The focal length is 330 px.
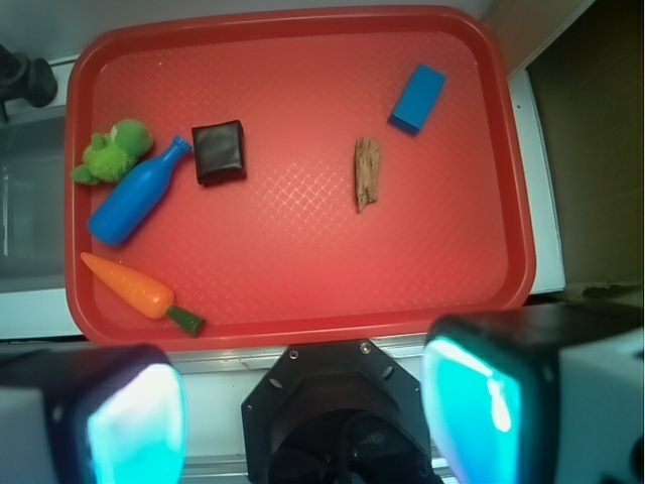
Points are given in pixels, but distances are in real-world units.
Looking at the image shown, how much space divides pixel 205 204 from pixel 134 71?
16.0cm

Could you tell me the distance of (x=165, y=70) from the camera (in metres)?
0.32

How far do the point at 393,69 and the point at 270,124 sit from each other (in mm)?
137

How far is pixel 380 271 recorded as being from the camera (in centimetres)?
31.0

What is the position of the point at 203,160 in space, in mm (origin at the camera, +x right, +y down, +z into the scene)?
(-94, -78, 301)

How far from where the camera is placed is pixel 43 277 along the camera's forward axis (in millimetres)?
315

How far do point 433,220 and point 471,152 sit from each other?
7.9 centimetres

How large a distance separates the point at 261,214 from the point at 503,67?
28.4 centimetres

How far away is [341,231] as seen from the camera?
313mm

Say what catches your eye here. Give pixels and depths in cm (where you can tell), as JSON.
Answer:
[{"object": "wood chip", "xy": [366, 171], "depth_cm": 31.1}, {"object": "red tray", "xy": [303, 322]}]

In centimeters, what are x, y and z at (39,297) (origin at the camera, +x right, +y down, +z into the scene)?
(-26.6, 5.1, 31.3)

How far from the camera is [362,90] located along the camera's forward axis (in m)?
0.32

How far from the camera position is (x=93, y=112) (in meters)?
0.32

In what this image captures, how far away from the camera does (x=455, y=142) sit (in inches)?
12.64

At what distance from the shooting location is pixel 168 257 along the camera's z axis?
30.8 cm
